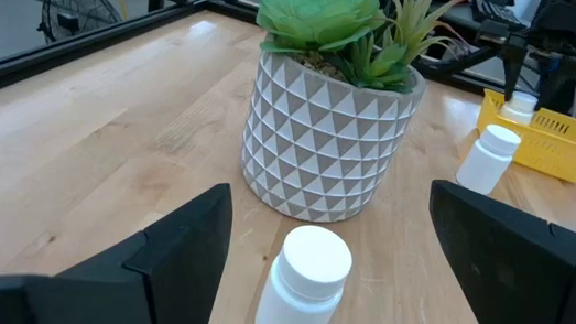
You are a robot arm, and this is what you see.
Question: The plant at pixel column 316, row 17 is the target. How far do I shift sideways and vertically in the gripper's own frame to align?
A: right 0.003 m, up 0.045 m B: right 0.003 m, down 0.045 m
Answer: A

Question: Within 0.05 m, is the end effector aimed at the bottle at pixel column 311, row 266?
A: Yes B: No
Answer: B

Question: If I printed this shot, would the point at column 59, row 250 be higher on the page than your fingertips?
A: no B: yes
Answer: A

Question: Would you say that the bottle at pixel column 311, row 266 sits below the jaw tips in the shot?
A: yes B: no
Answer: A

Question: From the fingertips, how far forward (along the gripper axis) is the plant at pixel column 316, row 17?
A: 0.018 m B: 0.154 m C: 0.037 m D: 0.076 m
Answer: B

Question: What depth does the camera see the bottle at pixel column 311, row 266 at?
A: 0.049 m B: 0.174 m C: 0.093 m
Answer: B

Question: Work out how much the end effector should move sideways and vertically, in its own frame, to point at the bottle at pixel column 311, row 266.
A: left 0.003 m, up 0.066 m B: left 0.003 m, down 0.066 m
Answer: B

